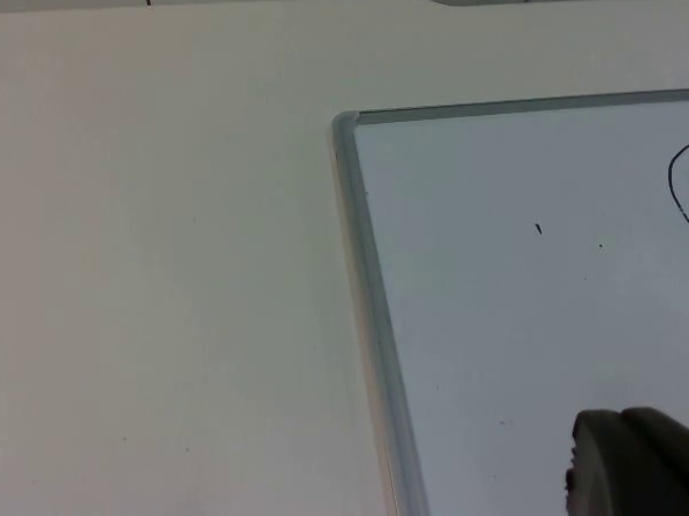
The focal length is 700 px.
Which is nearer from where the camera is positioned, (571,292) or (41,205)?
(571,292)

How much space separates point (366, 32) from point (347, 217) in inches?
9.95

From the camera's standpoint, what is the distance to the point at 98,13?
69.5cm

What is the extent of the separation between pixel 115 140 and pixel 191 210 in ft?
0.341

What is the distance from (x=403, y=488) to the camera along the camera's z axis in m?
0.389

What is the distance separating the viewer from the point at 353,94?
624 millimetres

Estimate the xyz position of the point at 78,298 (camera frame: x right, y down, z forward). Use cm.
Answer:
(-17.5, 2.7, 46.8)

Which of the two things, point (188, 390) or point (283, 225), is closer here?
point (188, 390)

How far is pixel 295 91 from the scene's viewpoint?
625mm

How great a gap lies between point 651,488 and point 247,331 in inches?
14.92

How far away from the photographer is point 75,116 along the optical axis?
23.19 inches

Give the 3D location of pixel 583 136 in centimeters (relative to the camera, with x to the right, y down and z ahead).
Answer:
(19.9, -10.2, 59.3)

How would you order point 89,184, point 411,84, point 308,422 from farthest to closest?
point 411,84
point 89,184
point 308,422

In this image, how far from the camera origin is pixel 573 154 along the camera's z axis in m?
0.577

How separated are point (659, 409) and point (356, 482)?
0.620 ft

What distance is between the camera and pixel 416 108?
611 millimetres

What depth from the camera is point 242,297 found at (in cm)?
47.3

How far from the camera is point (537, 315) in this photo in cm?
47.0

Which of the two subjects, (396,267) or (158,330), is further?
(396,267)

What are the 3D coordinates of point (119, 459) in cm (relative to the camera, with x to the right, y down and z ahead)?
(-12.6, 11.2, 39.6)

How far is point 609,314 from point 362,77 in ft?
1.007

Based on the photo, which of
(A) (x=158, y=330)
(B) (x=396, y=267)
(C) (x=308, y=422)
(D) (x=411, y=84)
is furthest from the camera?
(D) (x=411, y=84)

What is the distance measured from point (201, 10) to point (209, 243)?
0.312 metres
